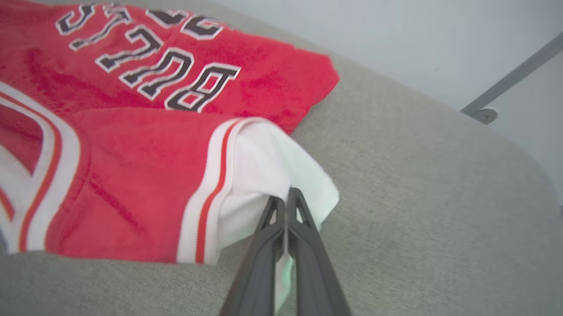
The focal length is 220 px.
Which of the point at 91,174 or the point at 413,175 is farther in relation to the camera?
the point at 413,175

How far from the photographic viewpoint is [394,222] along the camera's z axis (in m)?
0.211

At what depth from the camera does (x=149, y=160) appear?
0.155 m

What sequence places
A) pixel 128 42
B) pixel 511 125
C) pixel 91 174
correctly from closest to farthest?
pixel 91 174, pixel 128 42, pixel 511 125

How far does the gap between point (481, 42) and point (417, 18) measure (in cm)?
11.5

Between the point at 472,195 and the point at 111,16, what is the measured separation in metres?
0.443

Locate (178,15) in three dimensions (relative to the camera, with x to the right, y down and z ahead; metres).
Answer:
(-0.106, -0.150, 0.224)

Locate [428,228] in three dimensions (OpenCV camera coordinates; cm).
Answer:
(14.8, 7.1, 21.4)

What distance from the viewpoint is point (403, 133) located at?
26.1 centimetres

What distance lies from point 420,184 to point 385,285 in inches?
4.44

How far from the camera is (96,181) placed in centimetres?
15.3

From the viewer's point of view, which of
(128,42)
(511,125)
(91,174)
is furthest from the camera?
(511,125)

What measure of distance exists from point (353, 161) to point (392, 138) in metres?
0.064

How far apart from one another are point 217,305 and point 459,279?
22.2 centimetres

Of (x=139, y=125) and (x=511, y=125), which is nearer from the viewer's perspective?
(x=139, y=125)

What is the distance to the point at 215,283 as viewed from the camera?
17.3 centimetres

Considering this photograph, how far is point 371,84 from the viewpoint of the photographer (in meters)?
0.291

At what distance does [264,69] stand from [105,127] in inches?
5.63

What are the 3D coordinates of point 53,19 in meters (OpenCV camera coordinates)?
(-0.243, -0.149, 0.218)

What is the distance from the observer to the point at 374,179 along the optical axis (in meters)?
0.227

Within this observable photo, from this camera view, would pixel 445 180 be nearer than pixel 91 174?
No

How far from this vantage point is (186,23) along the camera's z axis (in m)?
0.219

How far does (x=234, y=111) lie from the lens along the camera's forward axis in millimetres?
196
